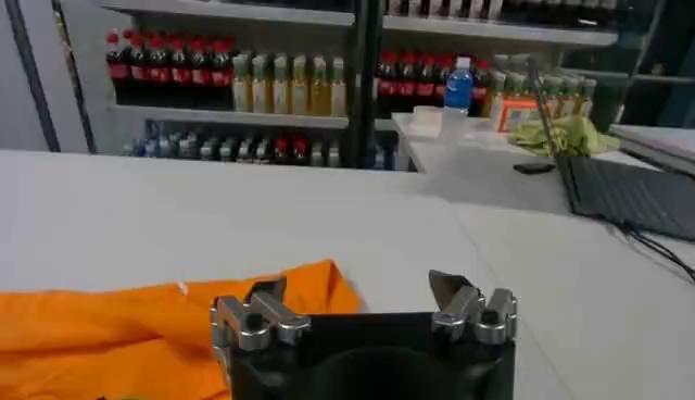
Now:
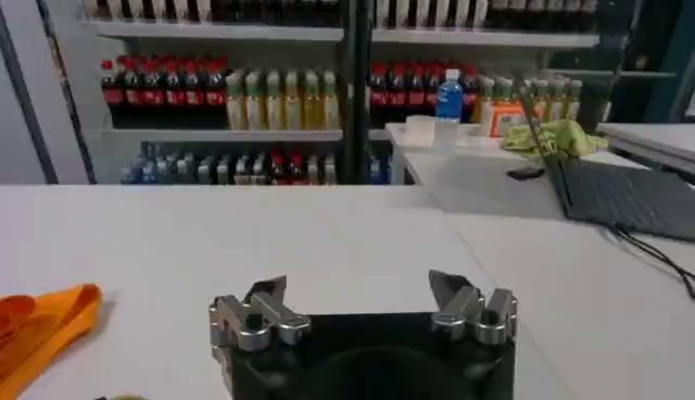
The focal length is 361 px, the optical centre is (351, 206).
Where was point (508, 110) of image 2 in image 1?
[519, 105]
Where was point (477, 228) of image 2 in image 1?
[480, 219]
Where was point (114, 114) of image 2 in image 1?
[118, 90]
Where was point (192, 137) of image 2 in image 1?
[196, 117]
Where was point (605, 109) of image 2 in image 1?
[618, 111]
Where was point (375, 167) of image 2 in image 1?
[379, 158]
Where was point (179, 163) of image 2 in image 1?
[182, 143]
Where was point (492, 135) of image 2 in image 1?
[500, 130]
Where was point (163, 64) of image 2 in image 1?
[170, 42]
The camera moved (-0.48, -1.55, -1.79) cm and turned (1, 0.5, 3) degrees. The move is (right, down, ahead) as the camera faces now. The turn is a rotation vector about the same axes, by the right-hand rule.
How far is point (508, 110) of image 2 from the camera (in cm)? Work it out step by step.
Same point in image 1: (519, 105)
Lens distortion: small
Without the rotation = (519, 105) rotated by (-1, -0.5, -3) degrees = (509, 104)
Parallax in y = 104 - 110 = -6 px, too small to triangulate
Estimated depth ≈ 108.8 cm
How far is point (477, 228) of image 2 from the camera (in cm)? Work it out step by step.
Same point in image 1: (480, 219)
Lens distortion: small
Without the rotation = (480, 219) rotated by (-1, -0.5, -3) degrees = (477, 219)
Parallax in y = 219 - 228 = -9 px, too small to triangulate
Estimated depth ≈ 56.7 cm
